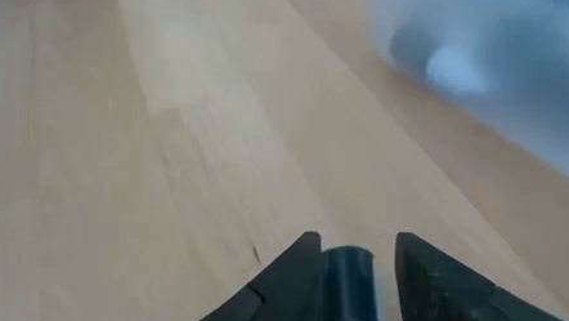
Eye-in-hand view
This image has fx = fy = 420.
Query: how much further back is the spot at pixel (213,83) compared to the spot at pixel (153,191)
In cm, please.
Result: 4
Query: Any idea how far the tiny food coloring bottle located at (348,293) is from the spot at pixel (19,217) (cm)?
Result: 13
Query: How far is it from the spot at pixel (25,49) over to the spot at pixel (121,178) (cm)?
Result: 13
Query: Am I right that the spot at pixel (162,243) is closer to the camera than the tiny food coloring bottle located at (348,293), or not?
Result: No
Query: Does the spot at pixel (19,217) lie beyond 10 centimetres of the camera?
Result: Yes
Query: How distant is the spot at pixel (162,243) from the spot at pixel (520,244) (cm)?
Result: 12
